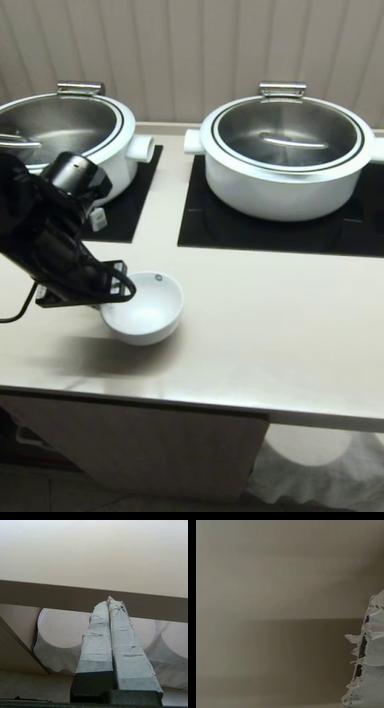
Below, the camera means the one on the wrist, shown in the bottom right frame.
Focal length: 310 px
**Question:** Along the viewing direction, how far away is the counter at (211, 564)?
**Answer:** 6.4 inches.

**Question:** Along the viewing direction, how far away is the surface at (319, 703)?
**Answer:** 7.8 inches.

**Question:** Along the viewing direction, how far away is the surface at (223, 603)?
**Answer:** 6.8 inches.

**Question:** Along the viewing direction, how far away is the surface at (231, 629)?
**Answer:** 7.0 inches.

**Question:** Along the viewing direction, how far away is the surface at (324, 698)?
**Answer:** 7.8 inches.

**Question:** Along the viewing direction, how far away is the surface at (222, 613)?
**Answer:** 6.9 inches.

